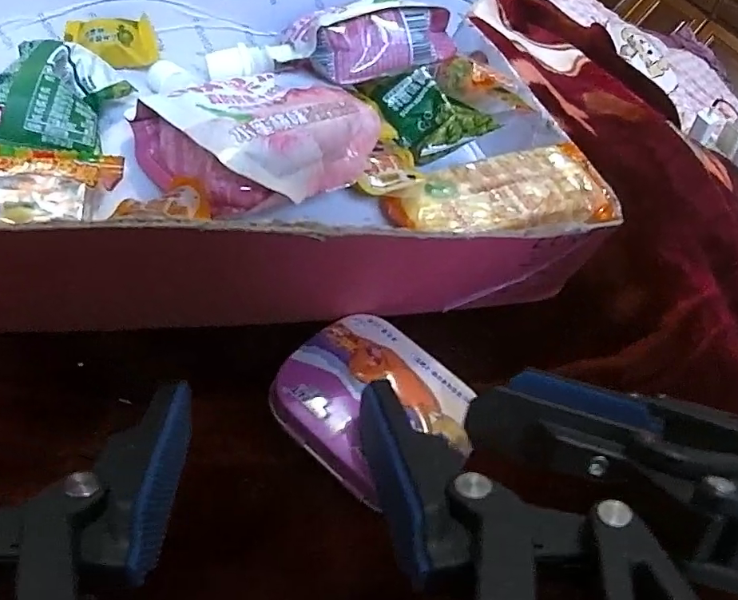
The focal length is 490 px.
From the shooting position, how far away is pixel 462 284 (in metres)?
0.164

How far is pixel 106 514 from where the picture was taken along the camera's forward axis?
67 mm

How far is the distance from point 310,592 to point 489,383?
99mm

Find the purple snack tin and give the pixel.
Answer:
[340,383]

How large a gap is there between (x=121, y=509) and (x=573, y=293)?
0.692ft

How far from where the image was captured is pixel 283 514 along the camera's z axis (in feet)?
0.380

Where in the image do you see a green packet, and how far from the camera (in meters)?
(36, 107), 0.121 meters

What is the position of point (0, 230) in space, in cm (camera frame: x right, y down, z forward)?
(-7.2, -1.3, 7.6)

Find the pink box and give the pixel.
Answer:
[148,280]

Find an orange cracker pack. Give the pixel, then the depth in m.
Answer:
(508,190), 0.184 m

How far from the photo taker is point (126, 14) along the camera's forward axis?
7.31 inches

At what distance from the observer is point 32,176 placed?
11.3 cm

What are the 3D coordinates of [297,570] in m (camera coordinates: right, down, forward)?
(-0.015, 0.067, 0.108)

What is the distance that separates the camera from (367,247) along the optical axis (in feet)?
0.404

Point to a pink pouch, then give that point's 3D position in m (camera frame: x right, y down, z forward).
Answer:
(284, 127), at (-0.024, -0.052, 0.141)

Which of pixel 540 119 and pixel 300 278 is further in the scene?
pixel 540 119

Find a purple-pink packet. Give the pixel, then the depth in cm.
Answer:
[378,42], 16.9 cm

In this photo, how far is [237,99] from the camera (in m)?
0.147

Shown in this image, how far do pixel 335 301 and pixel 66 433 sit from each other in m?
0.084

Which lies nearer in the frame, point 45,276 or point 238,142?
point 45,276

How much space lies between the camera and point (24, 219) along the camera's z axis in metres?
0.106

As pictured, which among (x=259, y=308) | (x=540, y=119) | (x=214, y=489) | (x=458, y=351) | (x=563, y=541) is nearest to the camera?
(x=563, y=541)

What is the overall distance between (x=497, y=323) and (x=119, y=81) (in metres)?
0.179
